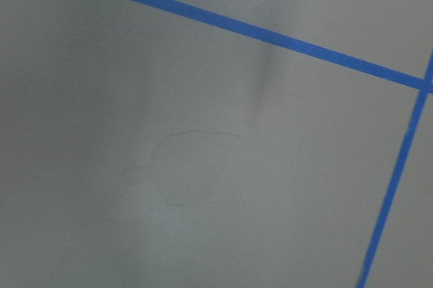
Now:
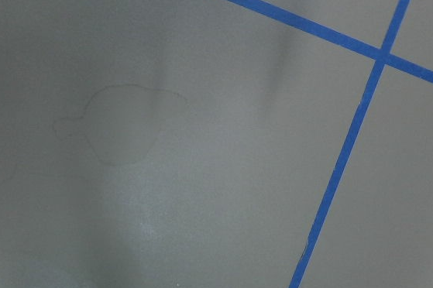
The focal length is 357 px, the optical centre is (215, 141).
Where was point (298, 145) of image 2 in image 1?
[350, 175]
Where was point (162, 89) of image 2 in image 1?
[221, 132]
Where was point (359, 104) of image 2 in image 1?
[406, 132]
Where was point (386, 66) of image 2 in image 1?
[429, 94]
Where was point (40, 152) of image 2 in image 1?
[112, 199]
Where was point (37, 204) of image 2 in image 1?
[110, 248]
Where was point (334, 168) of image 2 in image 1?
[385, 195]
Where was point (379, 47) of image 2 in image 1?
[422, 78]
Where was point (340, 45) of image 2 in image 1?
[385, 78]
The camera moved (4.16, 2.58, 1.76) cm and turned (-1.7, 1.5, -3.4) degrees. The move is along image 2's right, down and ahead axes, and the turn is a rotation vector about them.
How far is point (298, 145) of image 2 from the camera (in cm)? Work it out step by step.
Same point in image 1: (350, 175)
Lens distortion: small
Corrected for the turn = (350, 175) rotated by (1.7, -1.5, 3.4) degrees = (337, 172)
Shift in x = 337 − 298 = 39 px
Pixels from centre = 337 − 215 = 122 px
Depth = (focal length × move right − pixels from centre × move ahead) ÷ shift = (357 × 4.16 − 122 × 1.76) ÷ 39 = (1485.12 − 214.72) ÷ 39 = 1270.4 ÷ 39 = 32.6 cm
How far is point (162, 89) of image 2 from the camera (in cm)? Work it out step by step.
Same point in image 1: (221, 132)
Lens distortion: small
Corrected for the turn = (221, 132) rotated by (1.7, -1.5, 3.4) degrees = (212, 121)
Shift in x = 212 − 162 = 50 px
Pixels from centre = 212 − 215 = -3 px
Depth = (focal length × move right − pixels from centre × move ahead) ÷ shift = (357 × 4.16 − (-3) × 1.76) ÷ 50 = (1485.12 − (-5.28)) ÷ 50 = 1490.4 ÷ 50 = 29.8 cm
